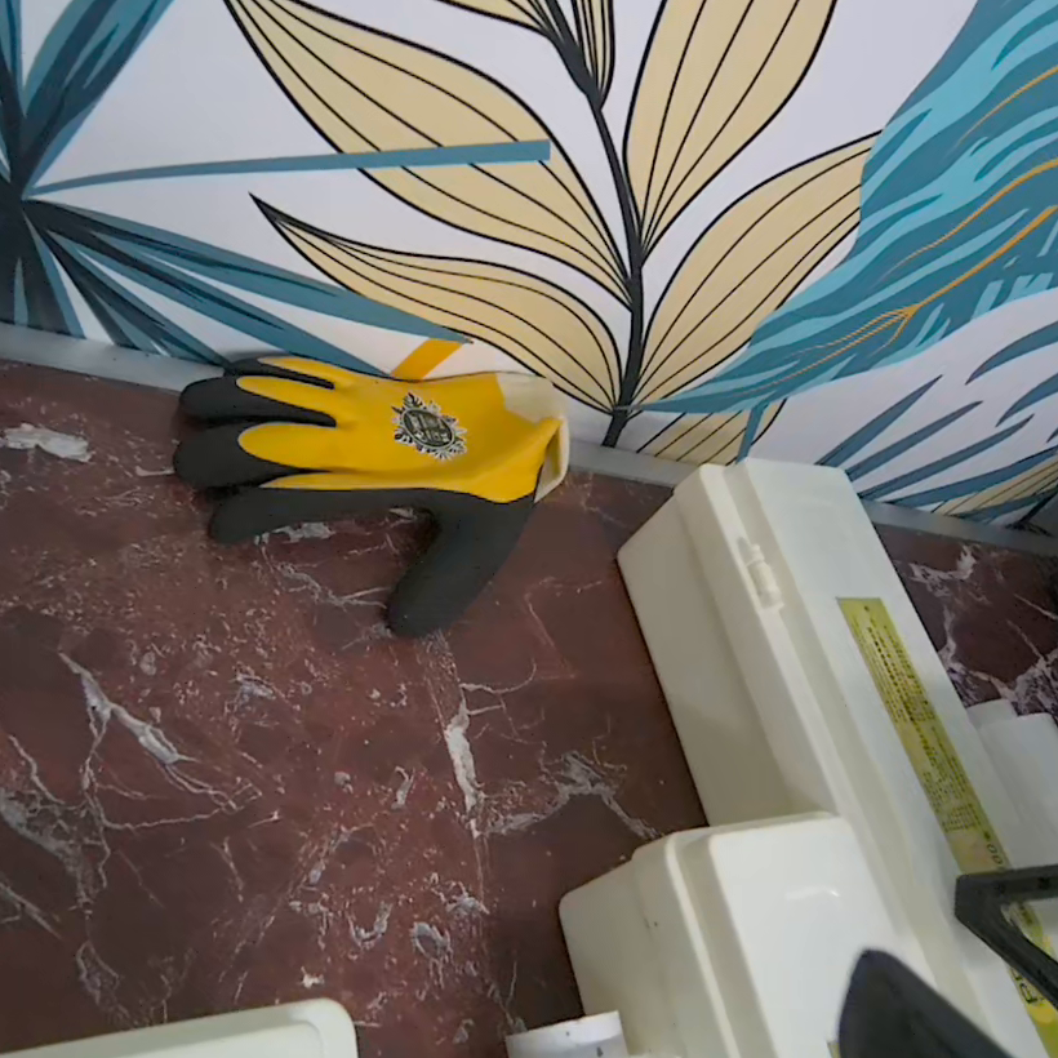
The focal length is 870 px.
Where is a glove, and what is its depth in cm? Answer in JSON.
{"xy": [330, 441], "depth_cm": 39.8}
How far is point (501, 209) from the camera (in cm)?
40.3
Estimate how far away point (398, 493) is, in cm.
39.1
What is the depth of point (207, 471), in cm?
37.2
